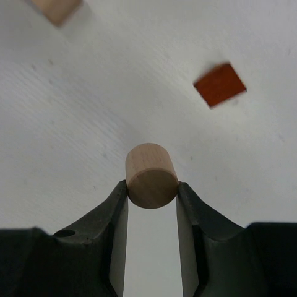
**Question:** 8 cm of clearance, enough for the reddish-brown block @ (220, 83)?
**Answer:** yes

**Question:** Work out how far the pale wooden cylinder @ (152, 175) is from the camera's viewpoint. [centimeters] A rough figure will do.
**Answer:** approximately 13 cm

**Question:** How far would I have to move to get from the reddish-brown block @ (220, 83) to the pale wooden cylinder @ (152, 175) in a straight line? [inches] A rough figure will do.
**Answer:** approximately 5 in

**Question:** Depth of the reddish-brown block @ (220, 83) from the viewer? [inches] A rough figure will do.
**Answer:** approximately 8 in

